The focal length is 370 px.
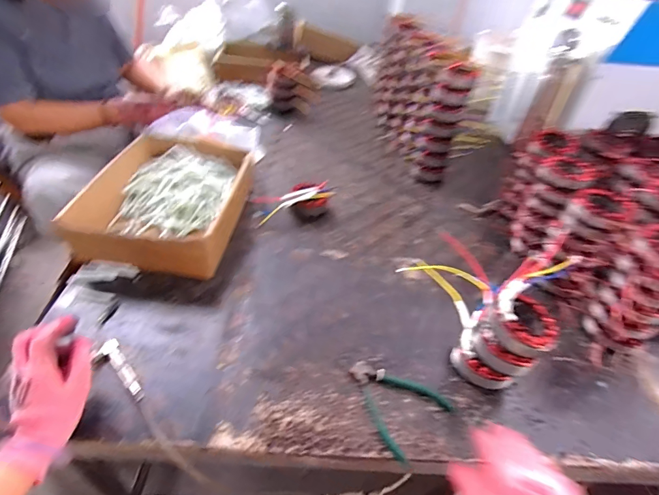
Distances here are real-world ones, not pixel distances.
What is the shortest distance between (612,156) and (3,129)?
1.485 m

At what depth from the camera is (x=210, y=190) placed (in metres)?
0.749

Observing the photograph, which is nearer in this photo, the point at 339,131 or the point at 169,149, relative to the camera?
the point at 169,149

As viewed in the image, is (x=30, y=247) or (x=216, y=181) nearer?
(x=216, y=181)

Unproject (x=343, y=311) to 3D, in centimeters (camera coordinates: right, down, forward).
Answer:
(2.3, 10.6, 61.2)

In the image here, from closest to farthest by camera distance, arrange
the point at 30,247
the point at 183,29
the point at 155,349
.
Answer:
the point at 155,349 → the point at 30,247 → the point at 183,29

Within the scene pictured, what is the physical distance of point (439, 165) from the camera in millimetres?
944

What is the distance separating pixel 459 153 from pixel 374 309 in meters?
0.575

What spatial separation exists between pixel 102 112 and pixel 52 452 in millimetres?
790

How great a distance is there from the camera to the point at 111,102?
898 mm

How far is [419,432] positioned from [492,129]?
2.881 feet

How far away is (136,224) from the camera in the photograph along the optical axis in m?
0.706

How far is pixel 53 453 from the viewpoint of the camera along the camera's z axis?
396mm

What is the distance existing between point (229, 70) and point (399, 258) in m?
1.005

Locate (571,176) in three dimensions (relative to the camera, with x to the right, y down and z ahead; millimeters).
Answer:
(430, -125, 661)

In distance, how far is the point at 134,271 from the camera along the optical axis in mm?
624

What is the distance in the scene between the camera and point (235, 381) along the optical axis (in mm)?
511

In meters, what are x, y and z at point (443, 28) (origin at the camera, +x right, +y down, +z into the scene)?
(0.445, -0.855, 1.456)

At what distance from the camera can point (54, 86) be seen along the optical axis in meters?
0.904

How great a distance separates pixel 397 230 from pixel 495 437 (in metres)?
0.471

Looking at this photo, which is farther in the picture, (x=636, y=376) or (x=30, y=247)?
(x=30, y=247)

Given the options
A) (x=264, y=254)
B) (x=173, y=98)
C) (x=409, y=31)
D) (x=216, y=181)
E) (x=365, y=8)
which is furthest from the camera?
(x=365, y=8)

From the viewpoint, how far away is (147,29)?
180.3cm
